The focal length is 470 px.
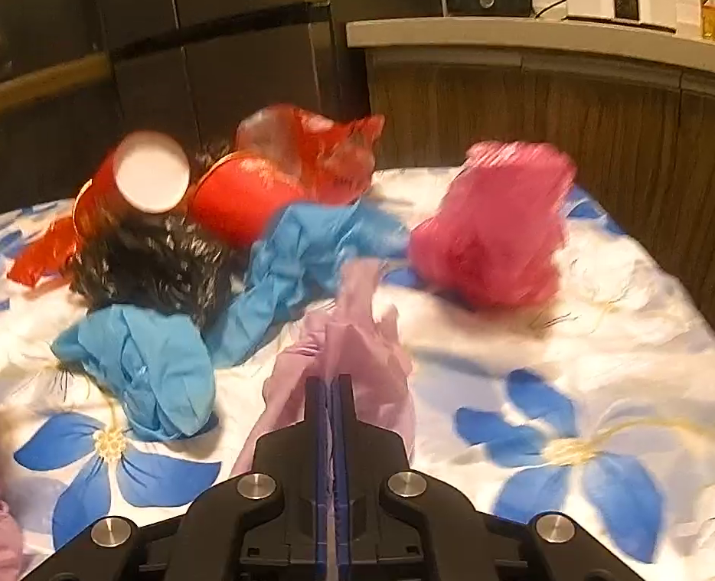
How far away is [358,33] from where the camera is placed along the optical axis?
839 millimetres

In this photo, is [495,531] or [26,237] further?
[26,237]

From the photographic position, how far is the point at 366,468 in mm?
89

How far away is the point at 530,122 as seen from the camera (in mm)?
786

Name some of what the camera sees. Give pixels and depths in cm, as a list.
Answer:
- lilac glove (341, 360): 13.3 cm
- pink bag (498, 230): 20.4 cm
- blue glove (146, 367): 19.2 cm
- black bag (154, 268): 25.7 cm

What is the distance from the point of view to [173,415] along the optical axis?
0.182 meters

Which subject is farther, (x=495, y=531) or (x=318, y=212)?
(x=318, y=212)

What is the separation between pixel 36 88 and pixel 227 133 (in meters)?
0.586

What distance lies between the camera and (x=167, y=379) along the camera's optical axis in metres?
0.190

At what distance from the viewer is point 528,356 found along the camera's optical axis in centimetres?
22.4

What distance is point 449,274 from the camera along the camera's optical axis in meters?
0.251

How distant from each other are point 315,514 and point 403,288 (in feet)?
0.654

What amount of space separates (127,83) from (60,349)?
1.141 meters

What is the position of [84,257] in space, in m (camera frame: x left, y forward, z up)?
(0.185, 0.283, 0.022)

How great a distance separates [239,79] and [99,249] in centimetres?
74.4

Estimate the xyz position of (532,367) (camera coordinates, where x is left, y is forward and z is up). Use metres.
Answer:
(-0.085, 0.217, -0.038)

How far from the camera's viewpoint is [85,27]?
1.070m

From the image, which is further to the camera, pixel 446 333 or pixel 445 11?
pixel 445 11
